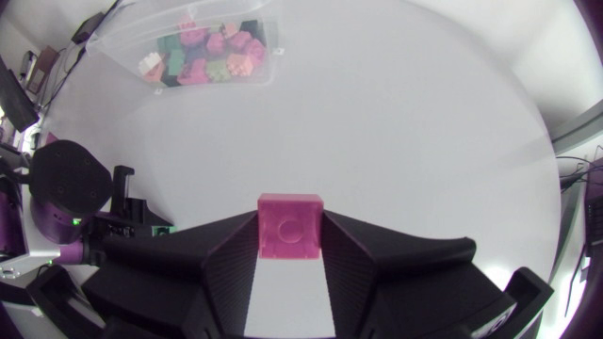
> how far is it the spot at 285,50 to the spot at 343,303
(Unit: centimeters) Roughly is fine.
About 36cm
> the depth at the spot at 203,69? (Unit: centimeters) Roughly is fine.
About 27cm
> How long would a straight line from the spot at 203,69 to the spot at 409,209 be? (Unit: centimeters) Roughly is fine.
About 35cm
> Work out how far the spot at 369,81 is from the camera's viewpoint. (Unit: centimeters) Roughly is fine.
About 30cm
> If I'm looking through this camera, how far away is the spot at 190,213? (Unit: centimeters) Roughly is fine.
About 27cm
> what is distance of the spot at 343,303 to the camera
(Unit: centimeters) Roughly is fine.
About 7cm
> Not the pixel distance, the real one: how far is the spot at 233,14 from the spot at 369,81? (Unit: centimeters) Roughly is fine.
About 23cm
